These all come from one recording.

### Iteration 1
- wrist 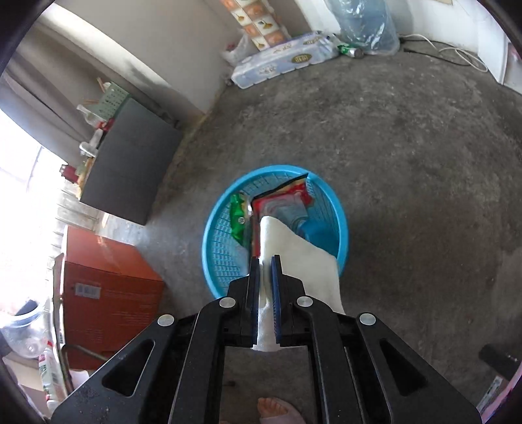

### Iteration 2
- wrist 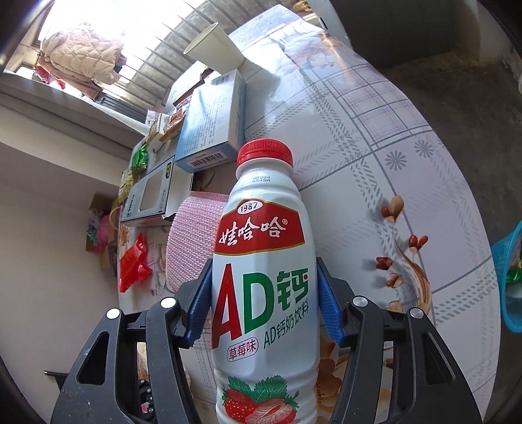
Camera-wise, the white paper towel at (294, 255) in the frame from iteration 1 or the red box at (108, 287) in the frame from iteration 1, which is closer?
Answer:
The white paper towel.

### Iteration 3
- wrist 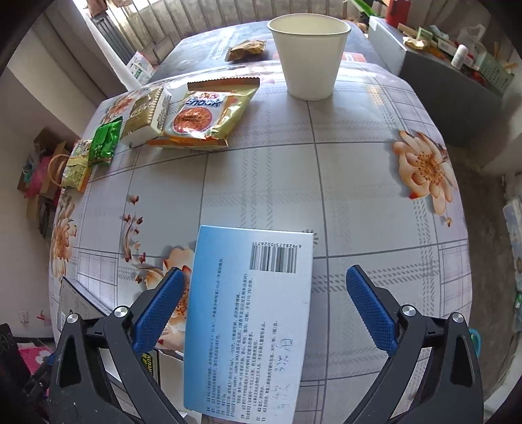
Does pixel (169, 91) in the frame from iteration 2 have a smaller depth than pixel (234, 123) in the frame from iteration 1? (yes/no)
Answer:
No.

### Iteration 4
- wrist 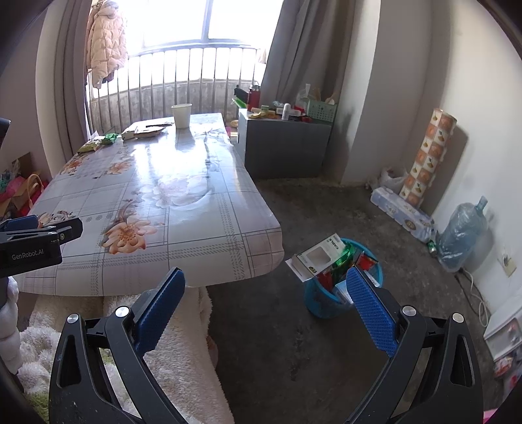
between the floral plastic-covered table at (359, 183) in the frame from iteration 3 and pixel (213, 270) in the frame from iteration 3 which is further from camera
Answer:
The floral plastic-covered table at (359, 183) in the frame from iteration 3.
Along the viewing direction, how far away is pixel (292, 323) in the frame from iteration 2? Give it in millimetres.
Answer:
Approximately 83 millimeters.
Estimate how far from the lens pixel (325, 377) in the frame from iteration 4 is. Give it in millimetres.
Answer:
Approximately 460 millimeters.
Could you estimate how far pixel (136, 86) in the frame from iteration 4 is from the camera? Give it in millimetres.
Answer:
Approximately 1599 millimeters.
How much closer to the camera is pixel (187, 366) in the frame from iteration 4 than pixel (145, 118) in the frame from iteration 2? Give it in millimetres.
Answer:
1040 millimeters.
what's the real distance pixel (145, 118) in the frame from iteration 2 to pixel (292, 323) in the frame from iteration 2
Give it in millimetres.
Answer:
Approximately 1653 millimeters.
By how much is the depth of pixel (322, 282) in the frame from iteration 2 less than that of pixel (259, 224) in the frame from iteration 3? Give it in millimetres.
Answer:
48 millimeters.
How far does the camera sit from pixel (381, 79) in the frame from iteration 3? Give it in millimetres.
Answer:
Approximately 174 millimeters.
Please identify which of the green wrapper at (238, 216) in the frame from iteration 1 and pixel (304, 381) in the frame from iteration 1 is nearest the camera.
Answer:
The green wrapper at (238, 216) in the frame from iteration 1.
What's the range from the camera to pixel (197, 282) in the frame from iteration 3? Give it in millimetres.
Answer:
Approximately 96 millimeters.
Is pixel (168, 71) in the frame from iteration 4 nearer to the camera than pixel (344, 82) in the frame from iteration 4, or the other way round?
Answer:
Pixel (344, 82) in the frame from iteration 4.
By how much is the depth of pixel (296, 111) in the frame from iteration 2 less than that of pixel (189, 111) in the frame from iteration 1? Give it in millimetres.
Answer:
791 millimeters.
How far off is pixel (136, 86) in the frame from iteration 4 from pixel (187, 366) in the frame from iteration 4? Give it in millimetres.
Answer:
Approximately 2614 millimeters.
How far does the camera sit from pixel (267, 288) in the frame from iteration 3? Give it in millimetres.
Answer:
Approximately 92 millimeters.
